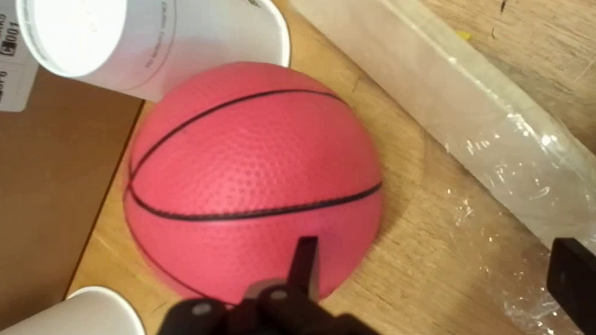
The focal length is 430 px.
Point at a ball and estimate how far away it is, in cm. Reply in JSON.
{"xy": [253, 176], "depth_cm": 16.4}
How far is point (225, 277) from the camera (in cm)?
16.9
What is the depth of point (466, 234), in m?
0.24
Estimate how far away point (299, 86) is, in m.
0.19
